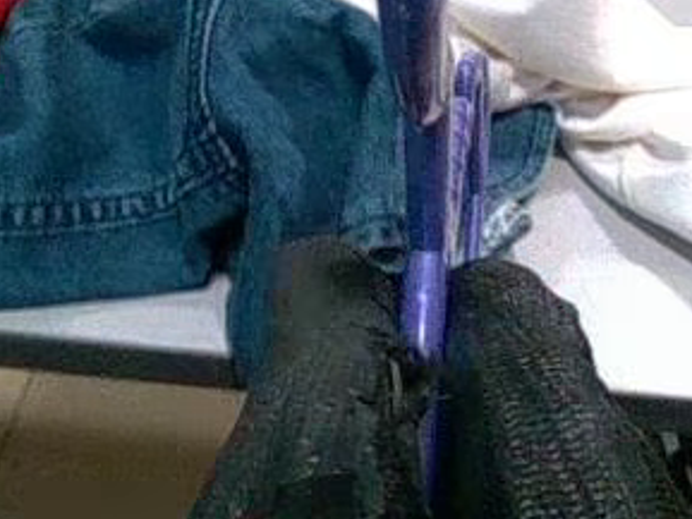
depth of pixel (53, 237)
=> around 11.8 in
depth of pixel (94, 10)
=> around 12.3 in
depth of pixel (85, 355)
=> around 11.6 in
depth of pixel (192, 209)
=> around 11.8 in
depth of pixel (128, 197)
=> around 12.2 in
depth of pixel (286, 304)
=> around 3.4 in
Depth of pixel (314, 77) from the viewer?
=> around 11.2 in
Tell me how far it is between pixel (192, 209) and pixel (53, 237).
=> around 1.7 in
